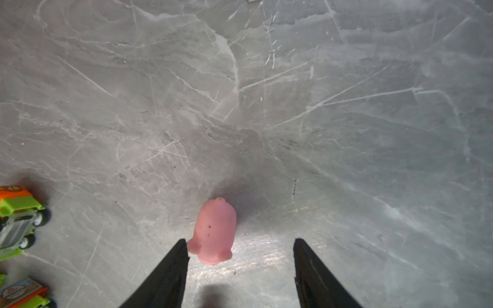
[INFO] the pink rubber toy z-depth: 5in
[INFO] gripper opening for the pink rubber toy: 1in
